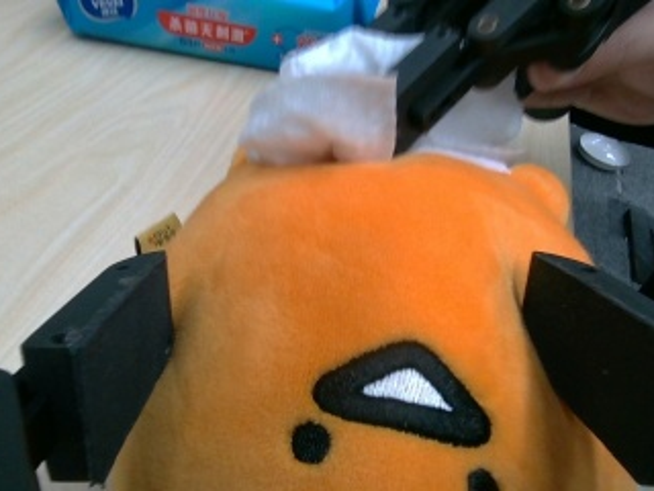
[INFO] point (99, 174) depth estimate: 213 millimetres
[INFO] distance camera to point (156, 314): 84 millimetres
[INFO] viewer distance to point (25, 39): 274 millimetres
